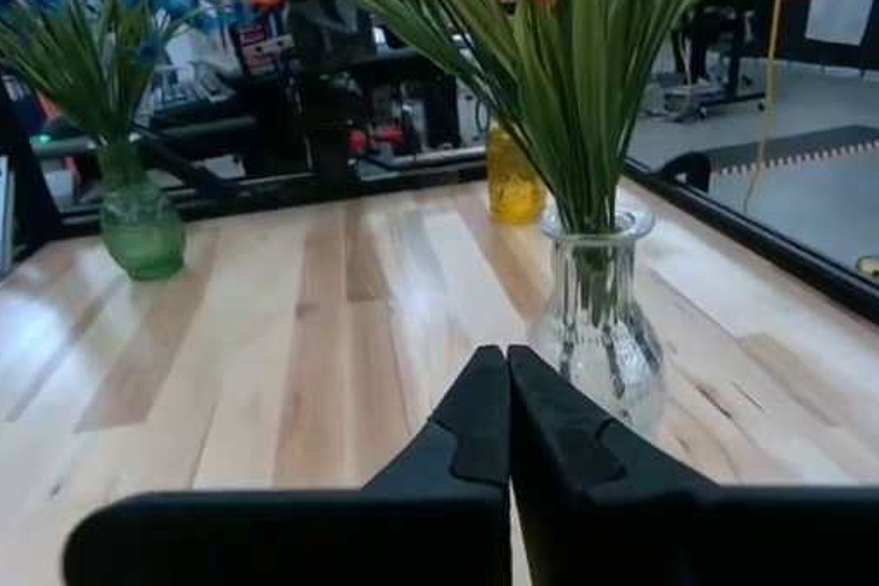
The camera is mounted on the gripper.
**Question:** How much distance separates the camera from the green vase? No need to be exact.
**Answer:** About 536 mm

**Question:** how long is the green vase
No need to be exact.
**Answer:** About 124 mm

